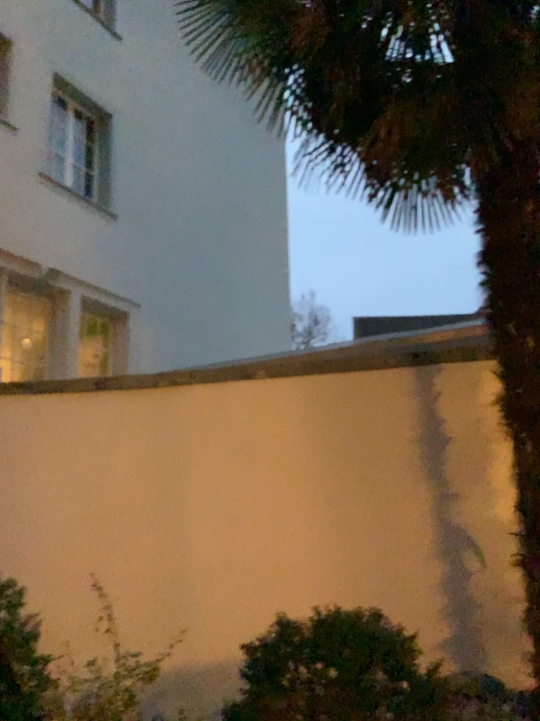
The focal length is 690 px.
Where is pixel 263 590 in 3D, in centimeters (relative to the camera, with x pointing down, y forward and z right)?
(134, 402, -4)

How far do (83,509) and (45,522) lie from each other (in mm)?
274

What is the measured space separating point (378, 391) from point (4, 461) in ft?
8.43

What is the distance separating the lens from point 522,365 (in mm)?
3246

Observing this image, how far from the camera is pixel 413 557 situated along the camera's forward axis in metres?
3.88

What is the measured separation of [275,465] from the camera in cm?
422

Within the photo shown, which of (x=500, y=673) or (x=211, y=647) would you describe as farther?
(x=211, y=647)

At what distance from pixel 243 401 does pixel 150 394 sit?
0.64m

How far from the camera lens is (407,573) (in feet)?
12.6

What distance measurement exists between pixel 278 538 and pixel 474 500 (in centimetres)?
115

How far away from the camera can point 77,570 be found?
169 inches

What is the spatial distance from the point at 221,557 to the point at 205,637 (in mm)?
453

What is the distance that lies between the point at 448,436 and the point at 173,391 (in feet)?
5.73

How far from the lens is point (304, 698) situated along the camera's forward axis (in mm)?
2385

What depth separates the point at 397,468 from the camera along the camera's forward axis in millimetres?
4026

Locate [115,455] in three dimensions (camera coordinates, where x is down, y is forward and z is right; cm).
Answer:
(62, 450, -101)

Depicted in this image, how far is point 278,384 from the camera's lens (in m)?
4.31

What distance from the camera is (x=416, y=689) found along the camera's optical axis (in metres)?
2.39

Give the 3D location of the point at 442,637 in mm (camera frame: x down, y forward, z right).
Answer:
(1478, 3702, 918)
